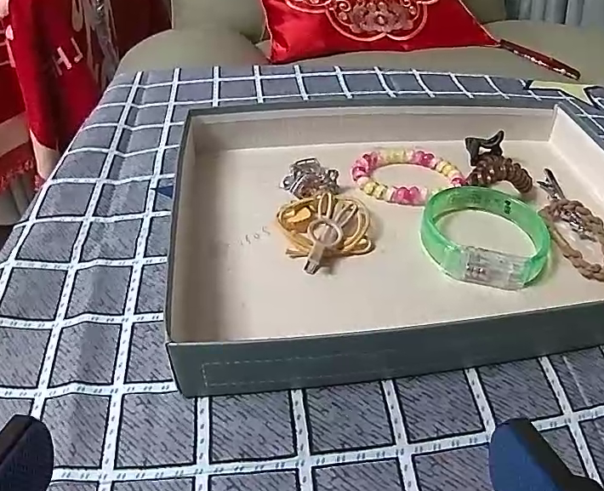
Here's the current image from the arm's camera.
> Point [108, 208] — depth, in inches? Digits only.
12.6
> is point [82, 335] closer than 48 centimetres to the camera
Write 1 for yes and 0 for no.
1
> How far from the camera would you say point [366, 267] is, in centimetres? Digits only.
27.0
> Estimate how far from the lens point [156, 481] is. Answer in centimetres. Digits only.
18.1
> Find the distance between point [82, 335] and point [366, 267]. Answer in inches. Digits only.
5.8
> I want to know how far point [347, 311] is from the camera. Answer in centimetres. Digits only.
24.7
